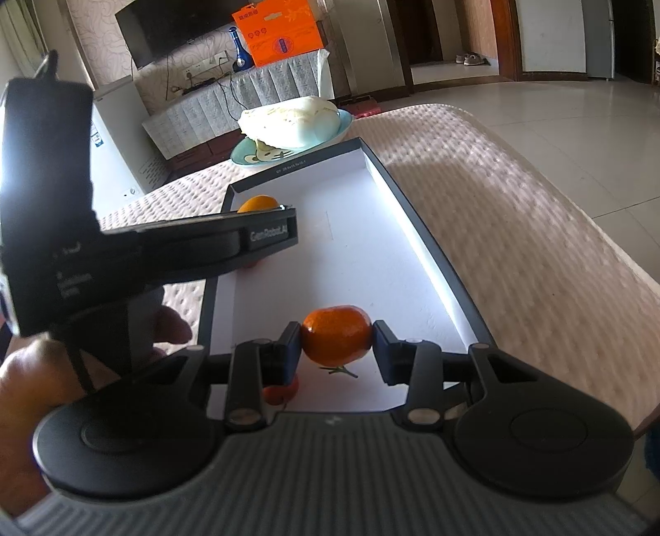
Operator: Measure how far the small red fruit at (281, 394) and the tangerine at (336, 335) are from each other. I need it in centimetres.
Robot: 8.0
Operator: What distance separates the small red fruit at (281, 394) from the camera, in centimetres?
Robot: 17.3
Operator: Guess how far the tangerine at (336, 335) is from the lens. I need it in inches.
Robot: 4.9
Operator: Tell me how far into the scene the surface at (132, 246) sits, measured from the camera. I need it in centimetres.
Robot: 8.6
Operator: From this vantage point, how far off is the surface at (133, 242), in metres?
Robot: 0.086
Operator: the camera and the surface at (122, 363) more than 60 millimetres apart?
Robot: yes
